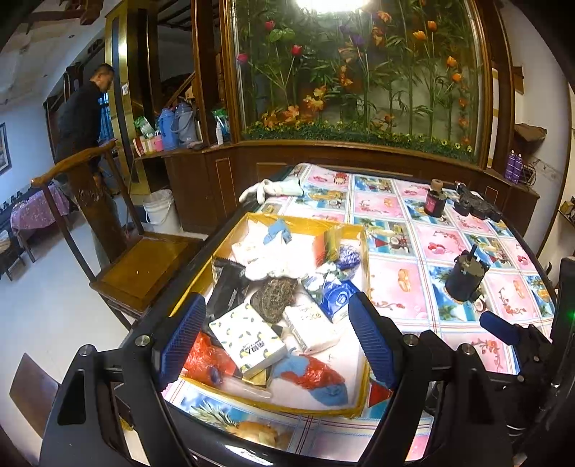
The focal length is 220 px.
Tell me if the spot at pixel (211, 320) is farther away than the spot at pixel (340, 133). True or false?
false
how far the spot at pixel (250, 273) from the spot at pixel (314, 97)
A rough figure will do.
134 cm
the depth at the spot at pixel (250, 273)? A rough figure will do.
29 cm
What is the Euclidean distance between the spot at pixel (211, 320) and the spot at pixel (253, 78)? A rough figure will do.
157 cm
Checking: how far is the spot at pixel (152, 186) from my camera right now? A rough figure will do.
191 cm
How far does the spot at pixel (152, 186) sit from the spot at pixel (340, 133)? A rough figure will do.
176 cm
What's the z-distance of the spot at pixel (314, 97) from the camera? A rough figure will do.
121 cm
